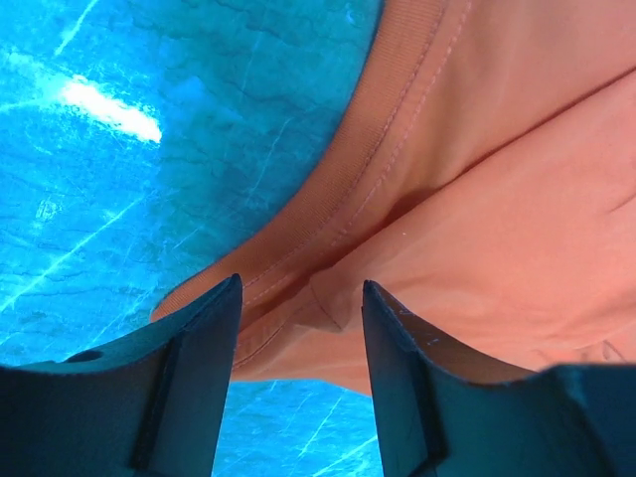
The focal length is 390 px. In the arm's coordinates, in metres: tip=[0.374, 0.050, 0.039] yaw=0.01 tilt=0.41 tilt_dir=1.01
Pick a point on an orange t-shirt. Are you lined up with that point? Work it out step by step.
Orange t-shirt: at (471, 188)
Going straight down, the gripper lands at: (290, 252)
Error right in the image: about 0.078 m
Error up in the image: about 0.026 m
Image right, in the arm's axes = (cos(yaw), sin(yaw)) = (cos(0.01), sin(0.01)) = (1.000, 0.010)
Image up, in the arm's axes = (-sin(yaw), cos(yaw)) = (-0.010, 1.000)
Move = error right * image right + error up * image up = 0.078 * (1.000, 0.010) + 0.026 * (-0.010, 1.000) = (0.078, 0.027) m
Goal = tip + move = (0.374, 0.050) + (0.078, 0.027) = (0.452, 0.077) m
Distance to move = sqrt(0.078^2 + 0.027^2) = 0.083 m
Lined up (within 0.02 m)? 0.083 >= 0.02, so no
